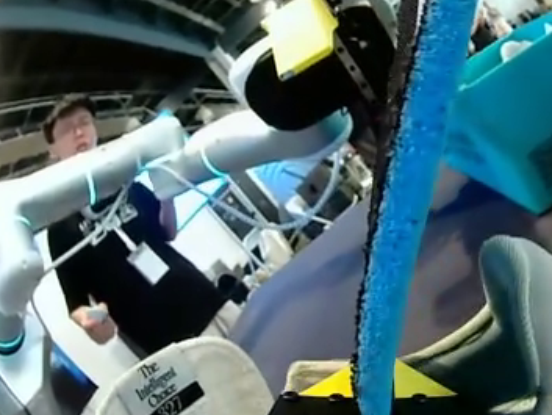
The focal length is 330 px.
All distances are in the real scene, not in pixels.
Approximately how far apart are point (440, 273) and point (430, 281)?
0.013 meters

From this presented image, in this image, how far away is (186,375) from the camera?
122mm

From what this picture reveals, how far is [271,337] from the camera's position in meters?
0.560

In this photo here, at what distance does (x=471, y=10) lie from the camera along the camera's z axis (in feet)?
0.139

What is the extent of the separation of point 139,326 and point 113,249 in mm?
248

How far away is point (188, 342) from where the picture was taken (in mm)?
127

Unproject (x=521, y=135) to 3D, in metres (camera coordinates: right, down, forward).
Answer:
(0.201, -0.069, 0.218)

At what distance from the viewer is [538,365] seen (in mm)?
61

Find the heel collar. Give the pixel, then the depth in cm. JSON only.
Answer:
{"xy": [546, 356], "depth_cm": 6.0}

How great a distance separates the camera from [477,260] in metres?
0.266

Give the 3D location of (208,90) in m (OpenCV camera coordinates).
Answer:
(-1.658, -2.621, 7.108)

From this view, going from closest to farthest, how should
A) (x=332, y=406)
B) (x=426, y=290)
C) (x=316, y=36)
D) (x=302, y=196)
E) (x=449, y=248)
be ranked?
(x=332, y=406), (x=316, y=36), (x=426, y=290), (x=449, y=248), (x=302, y=196)

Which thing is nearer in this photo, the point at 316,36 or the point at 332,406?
the point at 332,406

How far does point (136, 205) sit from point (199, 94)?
6701 mm

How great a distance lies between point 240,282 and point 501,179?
11.840 ft

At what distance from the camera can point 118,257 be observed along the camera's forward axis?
968mm

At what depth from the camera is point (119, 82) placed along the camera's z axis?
550.3 centimetres

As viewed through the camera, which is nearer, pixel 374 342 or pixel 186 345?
pixel 374 342
